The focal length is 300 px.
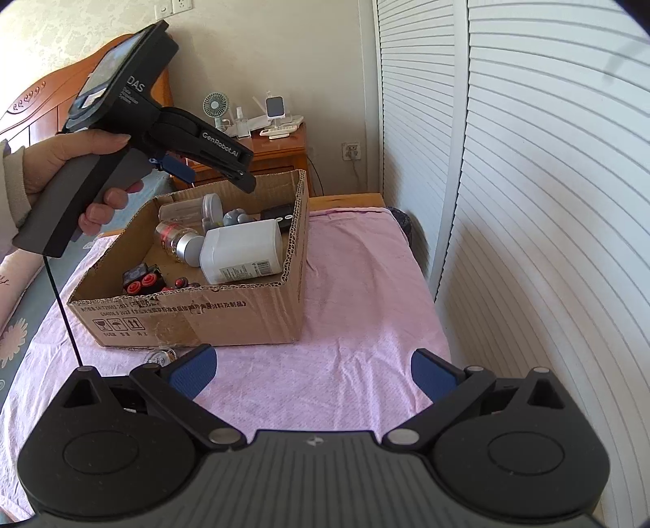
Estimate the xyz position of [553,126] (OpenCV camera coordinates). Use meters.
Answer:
(0.282, -0.180, 0.237)

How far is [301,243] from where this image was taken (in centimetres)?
32.2

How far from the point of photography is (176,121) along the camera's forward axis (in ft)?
0.601

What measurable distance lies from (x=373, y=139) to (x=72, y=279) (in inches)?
49.90

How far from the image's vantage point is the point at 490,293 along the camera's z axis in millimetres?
476

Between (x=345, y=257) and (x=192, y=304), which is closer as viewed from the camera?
(x=192, y=304)

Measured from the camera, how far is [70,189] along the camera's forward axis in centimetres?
16.0

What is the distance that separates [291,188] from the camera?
1.414 ft

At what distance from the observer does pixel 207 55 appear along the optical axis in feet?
3.132

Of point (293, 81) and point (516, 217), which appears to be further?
point (293, 81)

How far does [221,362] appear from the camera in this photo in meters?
0.274

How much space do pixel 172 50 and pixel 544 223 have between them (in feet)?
1.442

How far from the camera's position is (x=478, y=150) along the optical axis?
43.5 cm

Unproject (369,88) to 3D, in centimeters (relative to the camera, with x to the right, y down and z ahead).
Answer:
(23.4, -81.1, 109.4)

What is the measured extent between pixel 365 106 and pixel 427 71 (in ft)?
2.036

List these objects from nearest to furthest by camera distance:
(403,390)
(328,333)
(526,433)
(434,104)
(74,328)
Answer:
1. (526,433)
2. (403,390)
3. (328,333)
4. (74,328)
5. (434,104)

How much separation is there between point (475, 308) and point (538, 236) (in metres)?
0.248

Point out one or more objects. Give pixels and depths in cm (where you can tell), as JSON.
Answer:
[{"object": "pink cloth", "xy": [358, 325], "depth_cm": 29.0}, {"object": "cardboard box", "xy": [244, 317], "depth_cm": 25.0}, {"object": "small round jar", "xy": [161, 358]}]
